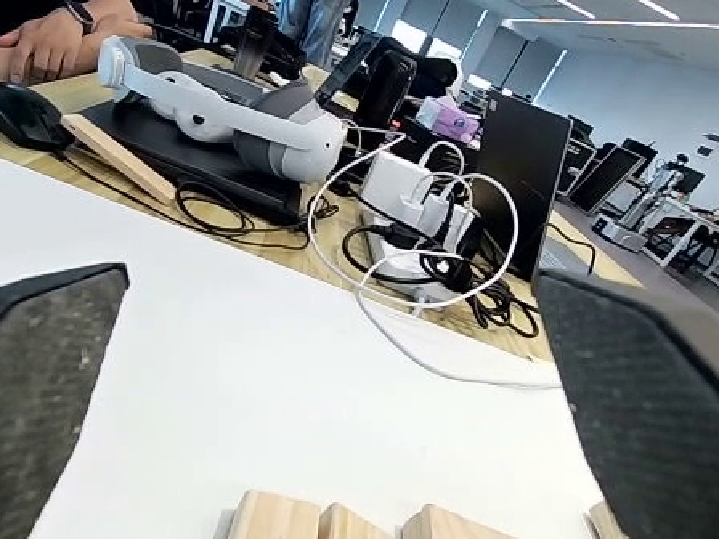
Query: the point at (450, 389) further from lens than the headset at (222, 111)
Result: No
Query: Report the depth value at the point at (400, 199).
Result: 60 cm
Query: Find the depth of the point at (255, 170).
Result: 59 cm
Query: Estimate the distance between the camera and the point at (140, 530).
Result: 21 cm
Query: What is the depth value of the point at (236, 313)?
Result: 37 cm
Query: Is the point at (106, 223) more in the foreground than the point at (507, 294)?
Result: Yes
